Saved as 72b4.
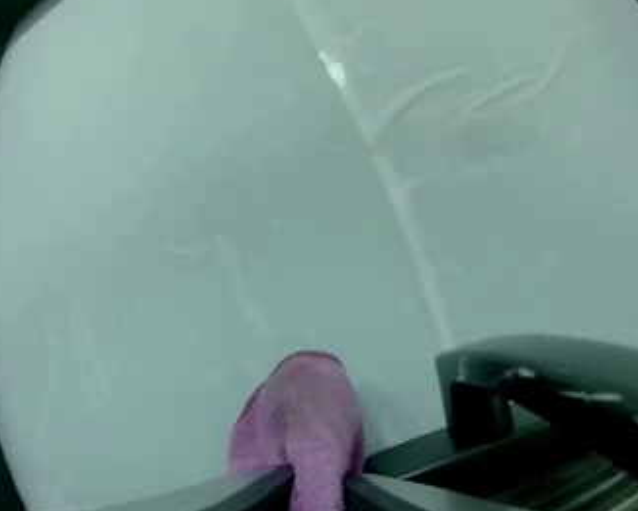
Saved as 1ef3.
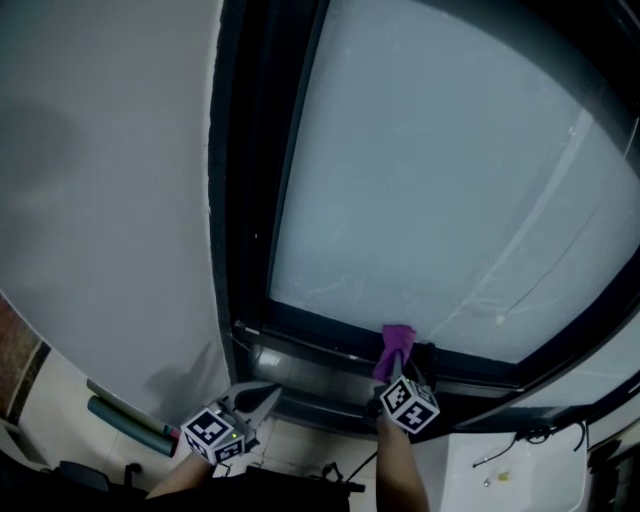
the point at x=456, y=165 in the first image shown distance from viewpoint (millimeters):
160
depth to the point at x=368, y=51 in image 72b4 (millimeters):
182
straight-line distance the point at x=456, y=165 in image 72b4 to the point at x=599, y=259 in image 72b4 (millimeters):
105
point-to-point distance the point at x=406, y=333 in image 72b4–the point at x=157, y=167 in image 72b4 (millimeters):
184
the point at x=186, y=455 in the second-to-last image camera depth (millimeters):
143
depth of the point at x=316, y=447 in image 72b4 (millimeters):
93
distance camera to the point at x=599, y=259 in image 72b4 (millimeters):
139
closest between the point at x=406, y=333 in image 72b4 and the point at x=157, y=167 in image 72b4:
point at x=406, y=333 in image 72b4
